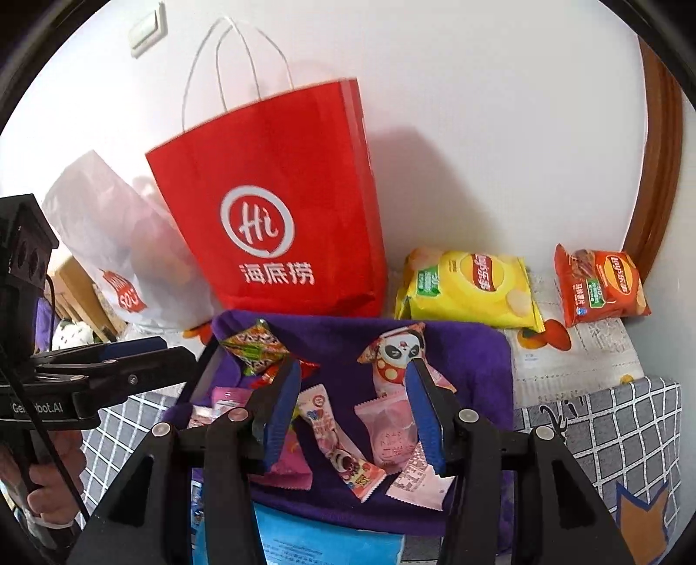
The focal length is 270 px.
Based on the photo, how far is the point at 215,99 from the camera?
0.26 m

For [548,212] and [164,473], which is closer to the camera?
[164,473]

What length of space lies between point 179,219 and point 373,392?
0.29 metres

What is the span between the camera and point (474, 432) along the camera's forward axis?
6.6 cm

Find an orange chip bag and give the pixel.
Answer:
[600,287]

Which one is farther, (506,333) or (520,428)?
(506,333)

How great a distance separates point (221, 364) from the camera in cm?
30.8

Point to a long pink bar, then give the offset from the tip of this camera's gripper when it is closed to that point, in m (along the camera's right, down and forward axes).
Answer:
(337, 443), offset (-0.015, 0.092, 0.079)

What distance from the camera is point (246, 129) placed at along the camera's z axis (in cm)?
17.8

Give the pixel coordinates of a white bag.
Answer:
[118, 248]

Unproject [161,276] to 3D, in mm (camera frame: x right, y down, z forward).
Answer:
(-264, -28, 300)

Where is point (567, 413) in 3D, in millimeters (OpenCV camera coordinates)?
(219, 121, 190)

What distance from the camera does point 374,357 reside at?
0.24m

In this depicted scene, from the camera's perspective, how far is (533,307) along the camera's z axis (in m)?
0.28

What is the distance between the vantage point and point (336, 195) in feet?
0.70

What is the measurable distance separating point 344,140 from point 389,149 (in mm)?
154

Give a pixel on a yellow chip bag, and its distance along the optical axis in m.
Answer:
(470,287), 0.297 m

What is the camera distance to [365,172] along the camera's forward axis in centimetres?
23.0

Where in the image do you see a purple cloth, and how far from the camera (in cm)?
(470, 348), 25.5 cm

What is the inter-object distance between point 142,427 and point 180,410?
0.324 feet

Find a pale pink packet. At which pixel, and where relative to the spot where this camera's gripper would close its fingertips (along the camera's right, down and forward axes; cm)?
[392,430], offset (3.1, 7.7, 7.5)

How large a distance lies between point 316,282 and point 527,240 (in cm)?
31.9

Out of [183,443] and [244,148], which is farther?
[244,148]
